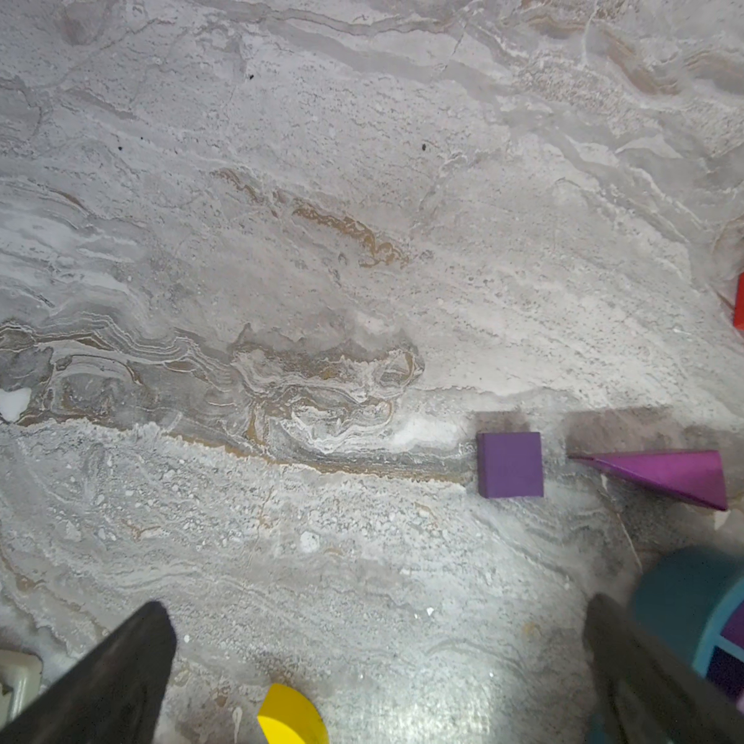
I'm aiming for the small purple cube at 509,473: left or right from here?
right
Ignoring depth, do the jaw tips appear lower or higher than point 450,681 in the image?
higher
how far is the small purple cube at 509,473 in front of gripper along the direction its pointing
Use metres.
0.100 metres
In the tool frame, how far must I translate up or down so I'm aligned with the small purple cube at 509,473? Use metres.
down by 0.042 metres
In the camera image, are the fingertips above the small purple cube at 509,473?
no
